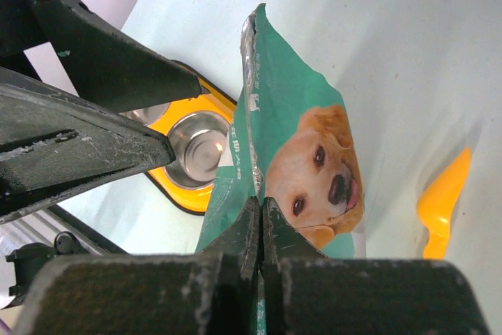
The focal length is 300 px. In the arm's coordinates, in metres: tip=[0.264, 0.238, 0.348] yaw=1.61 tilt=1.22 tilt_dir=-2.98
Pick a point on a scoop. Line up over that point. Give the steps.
Scoop: pixel (438, 199)
Going straight down, the gripper lands at: (332, 245)
Error right in the image: about 0.140 m
Error up in the image: about 0.052 m
Image right, in the arm's axes = (cos(yaw), sin(yaw)) = (cos(1.61), sin(1.61)) = (-0.039, 0.999)
Image up, in the arm's axes = (-sin(yaw), cos(yaw)) = (-0.999, -0.039)
Move = error right * image right + error up * image up = 0.140 * (-0.039, 0.999) + 0.052 * (-0.999, -0.039) = (-0.057, 0.138) m
Goal = tip + move = (0.264, 0.238) + (-0.057, 0.138) = (0.207, 0.376) m
Length of the move = sqrt((-0.057)^2 + 0.138^2) = 0.149 m
Already lined up (within 0.02 m)? 0.149 >= 0.02, so no
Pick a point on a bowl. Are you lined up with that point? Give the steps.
Bowl: pixel (198, 132)
Going straight down, the gripper lands at: (332, 245)
Error right in the image: about -0.220 m
Error up in the image: about 0.199 m
Image right, in the arm's axes = (cos(yaw), sin(yaw)) = (cos(1.61), sin(1.61)) = (-0.039, 0.999)
Image up, in the arm's axes = (-sin(yaw), cos(yaw)) = (-0.999, -0.039)
Move = error right * image right + error up * image up = -0.220 * (-0.039, 0.999) + 0.199 * (-0.999, -0.039) = (-0.190, -0.228) m
Goal = tip + move = (0.264, 0.238) + (-0.190, -0.228) = (0.074, 0.010) m
Length of the move = sqrt((-0.190)^2 + (-0.228)^2) = 0.297 m
Lined up (within 0.02 m)? 0.297 >= 0.02, so no
